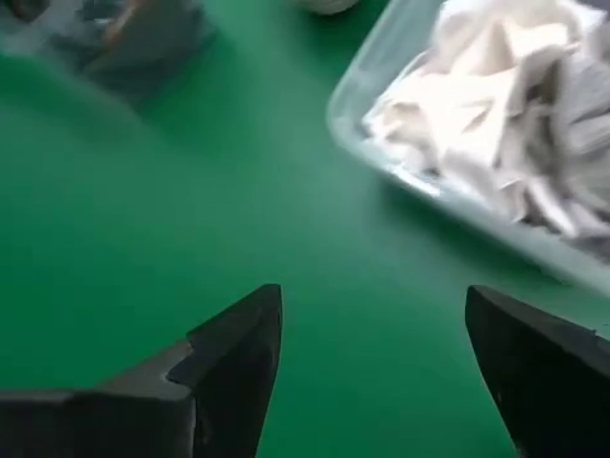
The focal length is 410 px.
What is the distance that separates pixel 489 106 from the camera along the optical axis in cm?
26.1

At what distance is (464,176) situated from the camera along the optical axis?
0.841 ft

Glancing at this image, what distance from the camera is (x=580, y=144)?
0.790 feet

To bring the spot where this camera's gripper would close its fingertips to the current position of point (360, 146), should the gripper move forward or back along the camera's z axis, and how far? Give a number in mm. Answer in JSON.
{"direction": "forward", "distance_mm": 156}

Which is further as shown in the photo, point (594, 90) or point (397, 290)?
point (397, 290)

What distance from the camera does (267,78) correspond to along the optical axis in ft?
1.512

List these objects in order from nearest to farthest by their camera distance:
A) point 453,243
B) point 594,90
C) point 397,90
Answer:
point 594,90 → point 397,90 → point 453,243

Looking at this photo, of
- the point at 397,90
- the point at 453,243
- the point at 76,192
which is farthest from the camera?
the point at 76,192

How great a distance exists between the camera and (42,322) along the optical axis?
47.8cm

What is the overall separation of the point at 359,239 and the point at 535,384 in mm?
327

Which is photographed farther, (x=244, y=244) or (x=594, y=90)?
(x=244, y=244)

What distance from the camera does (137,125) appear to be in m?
0.494

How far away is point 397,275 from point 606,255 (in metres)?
0.178

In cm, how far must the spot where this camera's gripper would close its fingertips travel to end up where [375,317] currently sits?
28.8

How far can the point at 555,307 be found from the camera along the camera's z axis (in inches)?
13.58

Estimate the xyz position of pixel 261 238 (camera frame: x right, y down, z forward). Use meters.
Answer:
(-0.044, 0.010, 0.428)

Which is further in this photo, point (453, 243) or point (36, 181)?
point (36, 181)

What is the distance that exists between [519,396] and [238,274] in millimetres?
364

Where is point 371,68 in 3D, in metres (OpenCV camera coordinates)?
(0.047, -0.112, 0.284)

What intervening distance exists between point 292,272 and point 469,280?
0.556 feet

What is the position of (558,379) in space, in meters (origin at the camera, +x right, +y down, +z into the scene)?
(0.045, 0.027, 0.068)

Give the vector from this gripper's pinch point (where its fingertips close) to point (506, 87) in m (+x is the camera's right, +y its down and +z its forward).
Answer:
(0.111, -0.111, 0.149)

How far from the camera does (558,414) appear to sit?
6.9 centimetres

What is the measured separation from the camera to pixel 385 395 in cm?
36.9

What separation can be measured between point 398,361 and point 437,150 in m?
0.204

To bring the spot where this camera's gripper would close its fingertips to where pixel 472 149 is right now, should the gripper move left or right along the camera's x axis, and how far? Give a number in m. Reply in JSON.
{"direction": "right", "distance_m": 0.085}

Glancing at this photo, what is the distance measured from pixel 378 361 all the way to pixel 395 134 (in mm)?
208
